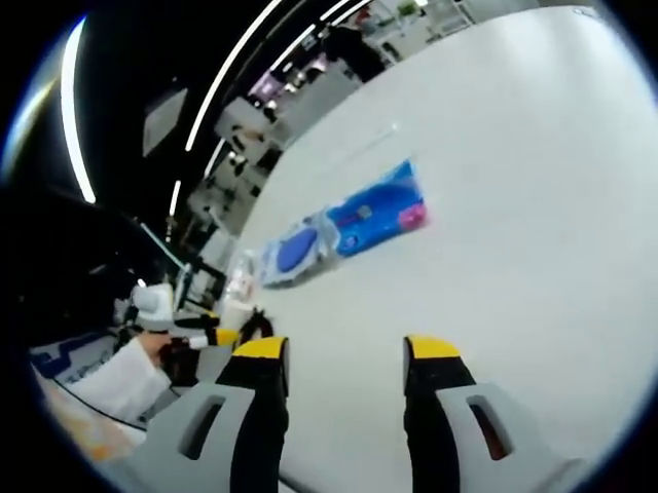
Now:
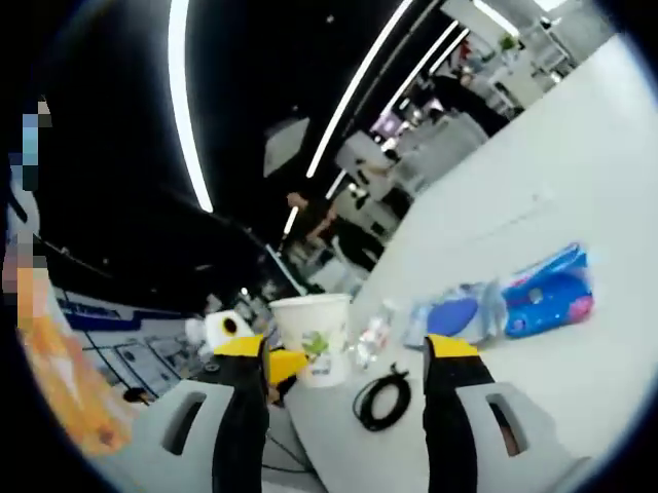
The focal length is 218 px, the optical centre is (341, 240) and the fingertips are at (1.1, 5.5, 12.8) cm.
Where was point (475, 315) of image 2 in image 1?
[313, 243]
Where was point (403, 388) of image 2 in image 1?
[264, 326]
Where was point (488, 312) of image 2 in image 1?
[321, 236]
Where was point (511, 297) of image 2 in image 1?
[339, 217]
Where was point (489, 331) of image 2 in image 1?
[320, 251]
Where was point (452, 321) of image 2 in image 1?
[296, 254]
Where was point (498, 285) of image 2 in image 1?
[326, 208]
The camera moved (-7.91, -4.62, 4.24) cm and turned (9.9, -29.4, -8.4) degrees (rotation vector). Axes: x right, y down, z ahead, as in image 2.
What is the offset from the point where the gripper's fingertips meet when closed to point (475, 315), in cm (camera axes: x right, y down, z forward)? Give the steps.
Match in image 1: (313, 243)
Lens distortion: too large to triangulate
Depth by eye ≈ 26.9 cm
Right of the camera ≈ 20.2 cm
Down from the camera ≈ 11.4 cm
From the fingertips = (right, down, depth) − fingertips = (20.2, 11.4, 26.9) − (1.1, 5.5, 12.8) = (19.1, 5.9, 14.1) cm
Between the fingers? no
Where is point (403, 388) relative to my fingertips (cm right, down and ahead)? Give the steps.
Match in image 1: (264, 326)
Lens distortion: too large to triangulate
Depth by eye ≈ 27.7 cm
Right of the camera ≈ 9.8 cm
Down from the camera ≈ 23.6 cm
From the fingertips = (right, down, depth) − fingertips = (9.8, 23.6, 27.7) − (1.1, 5.5, 12.8) = (8.7, 18.1, 14.9) cm
Between the fingers? no
